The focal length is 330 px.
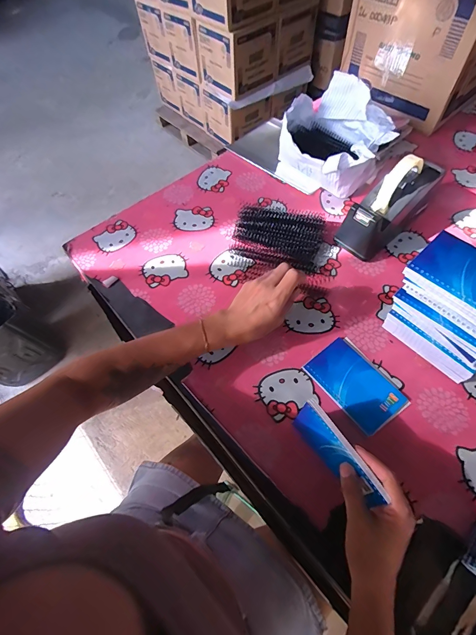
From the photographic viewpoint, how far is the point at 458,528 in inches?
15.41

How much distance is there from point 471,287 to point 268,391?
0.287 meters

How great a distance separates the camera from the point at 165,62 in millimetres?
2277

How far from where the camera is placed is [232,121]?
1.960m

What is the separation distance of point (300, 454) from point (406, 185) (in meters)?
0.481

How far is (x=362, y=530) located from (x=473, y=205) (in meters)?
0.662

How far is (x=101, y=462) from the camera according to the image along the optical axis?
131.5 cm

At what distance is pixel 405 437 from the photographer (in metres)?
0.448

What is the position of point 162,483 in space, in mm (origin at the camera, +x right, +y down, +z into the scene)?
(-147, 323, 640)

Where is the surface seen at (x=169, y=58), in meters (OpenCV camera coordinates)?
(-0.457, -1.722, 2.183)

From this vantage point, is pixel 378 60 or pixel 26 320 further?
pixel 26 320

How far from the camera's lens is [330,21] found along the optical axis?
2.025 metres

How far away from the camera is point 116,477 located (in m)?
1.312

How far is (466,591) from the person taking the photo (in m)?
0.366

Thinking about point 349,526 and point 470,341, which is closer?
point 349,526

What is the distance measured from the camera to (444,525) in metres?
0.397

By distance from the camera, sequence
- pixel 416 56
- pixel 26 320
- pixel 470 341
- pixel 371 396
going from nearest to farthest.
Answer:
1. pixel 470 341
2. pixel 371 396
3. pixel 416 56
4. pixel 26 320

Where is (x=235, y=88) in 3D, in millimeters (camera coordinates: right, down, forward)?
(-12, -1302, 1873)

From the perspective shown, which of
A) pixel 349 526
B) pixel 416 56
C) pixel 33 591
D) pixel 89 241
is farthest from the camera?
pixel 416 56

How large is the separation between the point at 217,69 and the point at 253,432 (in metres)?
2.186

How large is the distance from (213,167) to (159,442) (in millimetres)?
1071

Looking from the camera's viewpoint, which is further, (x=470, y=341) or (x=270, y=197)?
(x=270, y=197)

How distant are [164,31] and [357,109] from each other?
7.017ft
